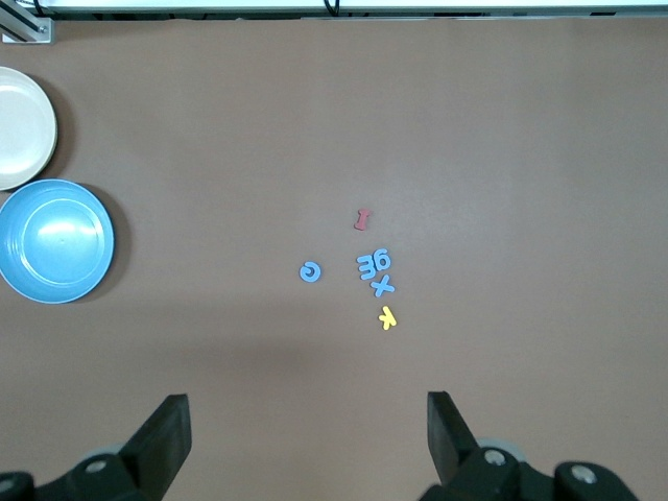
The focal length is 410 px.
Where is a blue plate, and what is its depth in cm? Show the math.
Location: (56, 230)
Edges: (56, 180), (56, 303)
Size in pixels = 303 - 180 = 123 px
Actual size ≈ 19.6 cm
Distance = focal length × actual size / size in pixels = 410 × 19.6 / 123 = 65.3 cm
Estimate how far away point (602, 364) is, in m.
0.625
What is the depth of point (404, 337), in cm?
63.8
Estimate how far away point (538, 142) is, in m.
0.628
